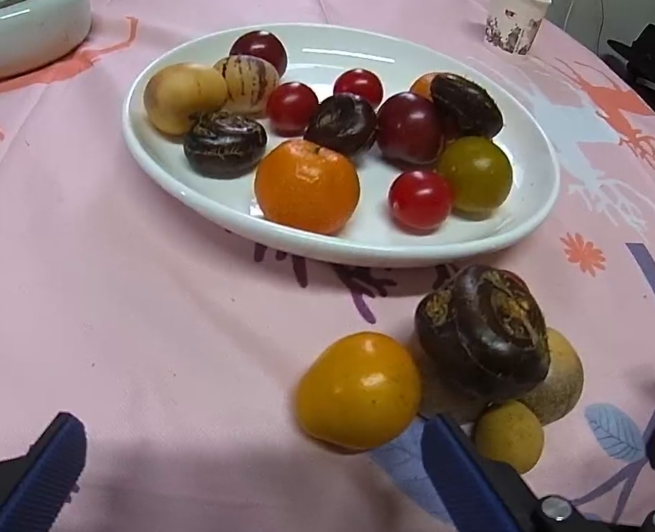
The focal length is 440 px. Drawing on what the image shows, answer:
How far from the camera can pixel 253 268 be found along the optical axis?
0.190m

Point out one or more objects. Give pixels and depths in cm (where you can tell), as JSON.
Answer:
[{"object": "small yellow fruit", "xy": [510, 437], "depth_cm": 13.7}, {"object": "orange-yellow fruit", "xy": [360, 390], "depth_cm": 12.8}, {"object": "paper cup", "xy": [517, 18], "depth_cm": 38.5}, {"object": "white oval plate", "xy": [181, 182]}, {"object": "dark brown fruit", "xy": [485, 333], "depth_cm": 12.3}, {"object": "tan fruit", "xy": [564, 390], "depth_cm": 14.8}]

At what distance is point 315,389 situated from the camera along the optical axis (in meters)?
0.135

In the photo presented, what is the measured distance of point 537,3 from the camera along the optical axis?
0.365 metres

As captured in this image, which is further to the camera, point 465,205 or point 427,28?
point 427,28

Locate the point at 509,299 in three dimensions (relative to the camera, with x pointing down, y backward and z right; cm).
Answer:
(1.0, -13.4, 5.9)

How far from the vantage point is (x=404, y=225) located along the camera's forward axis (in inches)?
8.27

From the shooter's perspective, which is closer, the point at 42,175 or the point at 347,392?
the point at 347,392

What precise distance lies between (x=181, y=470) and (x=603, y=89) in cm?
55.4

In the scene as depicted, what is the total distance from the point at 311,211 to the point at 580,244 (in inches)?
6.98

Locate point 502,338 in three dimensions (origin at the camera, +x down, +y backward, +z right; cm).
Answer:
(2.0, -12.2, 5.3)

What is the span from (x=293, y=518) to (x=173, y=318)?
0.297 ft

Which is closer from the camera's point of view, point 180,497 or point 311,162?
point 180,497

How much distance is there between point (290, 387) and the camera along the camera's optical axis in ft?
0.518

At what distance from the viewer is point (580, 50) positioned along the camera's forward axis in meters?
0.511

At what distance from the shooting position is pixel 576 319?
0.203m

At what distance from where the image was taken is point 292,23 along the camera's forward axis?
1.036ft

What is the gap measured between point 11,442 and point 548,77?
53.0 centimetres
